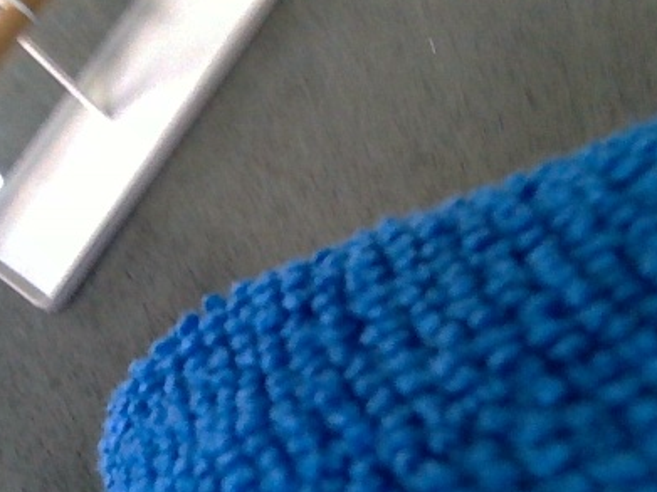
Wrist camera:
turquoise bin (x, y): Not in the image.
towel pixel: (x=506, y=452)
